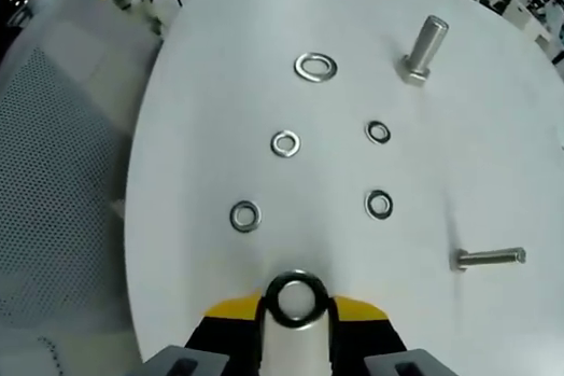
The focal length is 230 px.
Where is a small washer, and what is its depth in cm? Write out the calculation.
Location: (243, 227)
Edges: (229, 216), (261, 216)
Size in the image = 261 − 229 = 32 px
Physical size ≈ 1.9 cm
Distance from the camera = focal length × physical size ÷ size in the image = 230 × 1.9 ÷ 32 = 13.7 cm
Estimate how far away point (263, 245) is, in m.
0.129
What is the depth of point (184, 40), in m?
0.185
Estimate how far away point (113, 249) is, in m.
0.138
